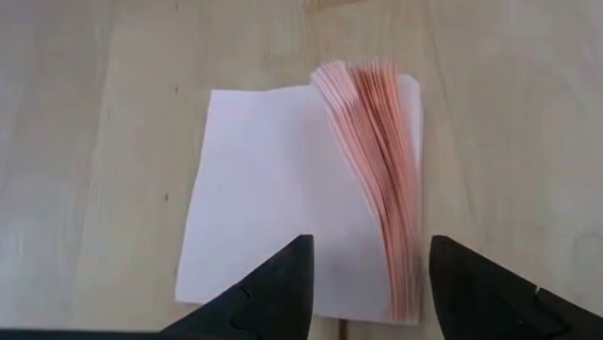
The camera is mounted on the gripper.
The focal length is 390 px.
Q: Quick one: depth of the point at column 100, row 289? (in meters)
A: Its depth is about 0.142 meters.
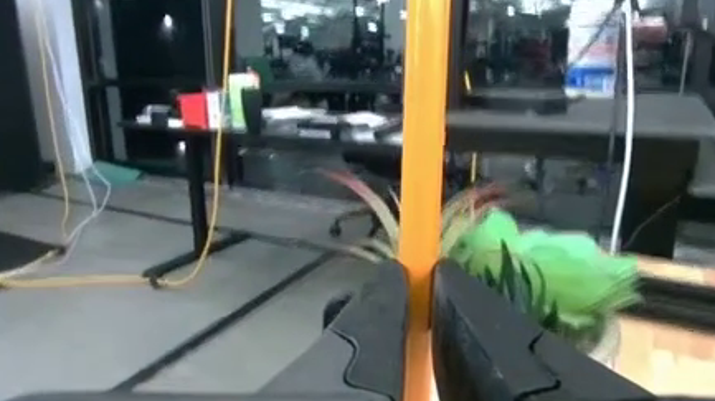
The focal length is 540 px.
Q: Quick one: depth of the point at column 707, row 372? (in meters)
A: Its depth is about 0.437 meters.
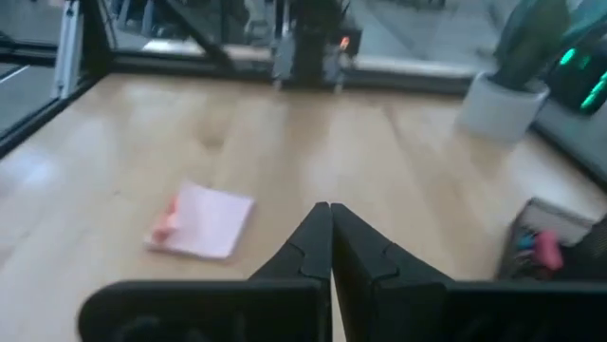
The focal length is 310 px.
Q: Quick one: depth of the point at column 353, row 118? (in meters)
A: Its depth is about 0.480 meters.
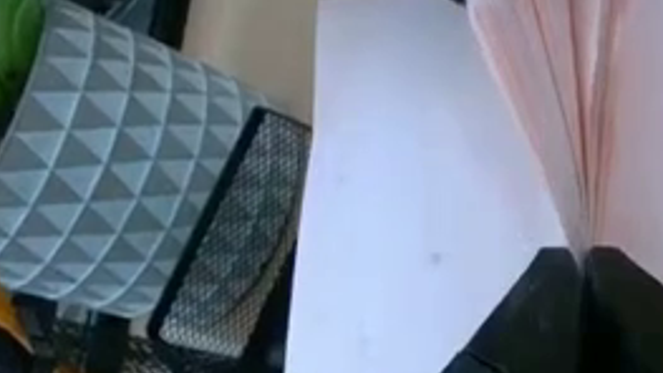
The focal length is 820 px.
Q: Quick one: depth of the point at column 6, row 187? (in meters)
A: Its depth is about 0.350 meters.
